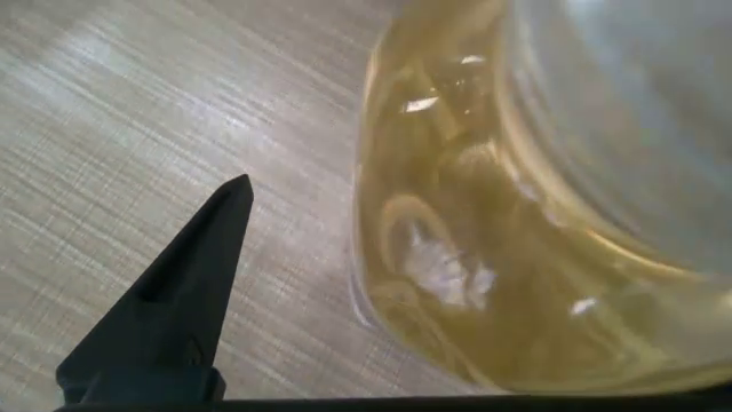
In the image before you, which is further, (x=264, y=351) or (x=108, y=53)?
(x=108, y=53)

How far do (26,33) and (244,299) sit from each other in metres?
0.19

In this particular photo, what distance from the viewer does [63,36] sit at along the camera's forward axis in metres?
0.21

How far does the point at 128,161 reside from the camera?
0.19 meters

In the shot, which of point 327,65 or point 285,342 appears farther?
point 327,65

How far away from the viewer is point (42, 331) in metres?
0.17

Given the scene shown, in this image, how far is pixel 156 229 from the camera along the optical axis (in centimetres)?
18.3

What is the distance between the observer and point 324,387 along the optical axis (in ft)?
0.56

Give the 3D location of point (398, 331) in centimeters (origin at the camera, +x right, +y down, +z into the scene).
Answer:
(1.5, 5.8, 17.1)

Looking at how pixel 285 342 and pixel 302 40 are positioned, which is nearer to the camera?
pixel 285 342

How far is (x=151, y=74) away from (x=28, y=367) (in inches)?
6.00

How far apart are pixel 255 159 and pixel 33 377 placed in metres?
0.14

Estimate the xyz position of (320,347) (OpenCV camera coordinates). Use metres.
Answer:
(-0.021, 0.067, 0.175)

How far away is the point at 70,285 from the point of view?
17.5 cm

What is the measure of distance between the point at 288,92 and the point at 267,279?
0.10 m

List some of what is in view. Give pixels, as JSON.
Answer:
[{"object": "bottle", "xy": [516, 206]}]

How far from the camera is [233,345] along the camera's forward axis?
0.565 feet

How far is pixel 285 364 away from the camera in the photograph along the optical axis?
0.564 ft
